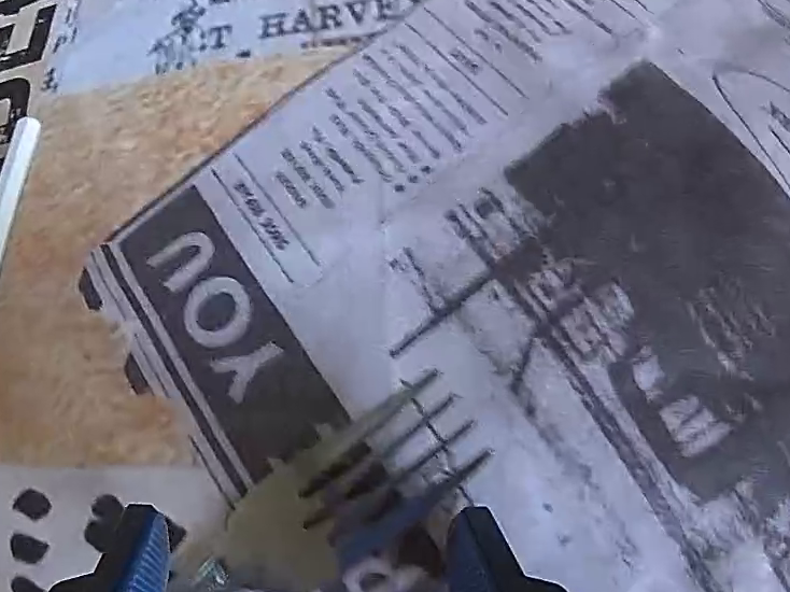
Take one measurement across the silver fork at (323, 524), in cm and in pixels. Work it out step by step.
Actual span ≈ 2.4 cm
Edges: (285, 463), (349, 565)
Span in the image = √((349 − 285)² + (565 − 463)²) = 120 px
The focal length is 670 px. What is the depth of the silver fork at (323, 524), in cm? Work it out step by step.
Distance = focal length × actual span ÷ span in the image = 670 × 2.4 ÷ 120 = 13.4 cm
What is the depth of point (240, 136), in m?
0.16
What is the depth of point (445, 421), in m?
0.13
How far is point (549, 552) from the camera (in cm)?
11.7
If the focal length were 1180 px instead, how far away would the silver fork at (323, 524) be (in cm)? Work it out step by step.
Distance = focal length × actual span ÷ span in the image = 1180 × 2.4 ÷ 120 = 23.6 cm
